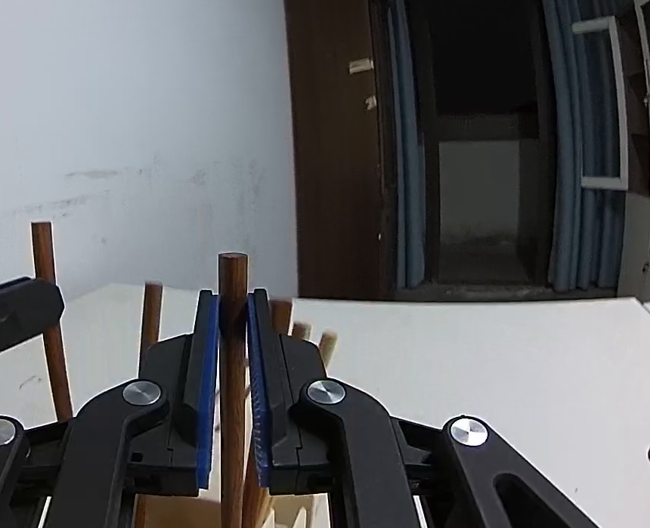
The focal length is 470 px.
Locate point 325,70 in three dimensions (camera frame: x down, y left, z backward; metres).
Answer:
(-0.969, -0.026, -2.216)

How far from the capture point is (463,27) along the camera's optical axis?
2.92 meters

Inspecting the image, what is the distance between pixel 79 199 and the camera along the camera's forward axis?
3.259 feet

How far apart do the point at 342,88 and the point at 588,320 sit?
1.81 metres

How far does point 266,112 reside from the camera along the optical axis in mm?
2030

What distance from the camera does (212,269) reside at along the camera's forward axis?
5.358 ft

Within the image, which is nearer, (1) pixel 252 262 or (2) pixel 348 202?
(1) pixel 252 262

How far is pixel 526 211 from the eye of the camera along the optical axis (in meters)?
3.45

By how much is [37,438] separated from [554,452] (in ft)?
1.64

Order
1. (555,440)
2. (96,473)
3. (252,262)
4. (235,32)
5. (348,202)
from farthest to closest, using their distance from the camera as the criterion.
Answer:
(348,202), (252,262), (235,32), (555,440), (96,473)

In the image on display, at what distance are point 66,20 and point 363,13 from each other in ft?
5.26

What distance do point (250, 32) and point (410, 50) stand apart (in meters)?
1.55

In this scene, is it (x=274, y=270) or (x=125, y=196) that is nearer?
(x=125, y=196)

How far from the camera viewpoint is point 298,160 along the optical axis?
2391 millimetres

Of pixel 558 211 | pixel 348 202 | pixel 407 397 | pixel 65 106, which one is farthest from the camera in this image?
pixel 558 211

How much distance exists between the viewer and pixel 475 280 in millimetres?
3357

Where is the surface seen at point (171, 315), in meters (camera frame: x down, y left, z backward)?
(0.104, 0.293, -0.865)

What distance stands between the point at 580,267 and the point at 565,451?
2854 mm

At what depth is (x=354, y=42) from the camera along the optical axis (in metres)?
2.13

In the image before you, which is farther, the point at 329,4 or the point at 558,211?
the point at 558,211

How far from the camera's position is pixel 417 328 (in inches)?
31.04

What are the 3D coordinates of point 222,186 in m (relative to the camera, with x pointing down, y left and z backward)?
(-0.283, 0.376, -1.669)

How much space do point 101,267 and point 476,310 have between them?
2.896 feet
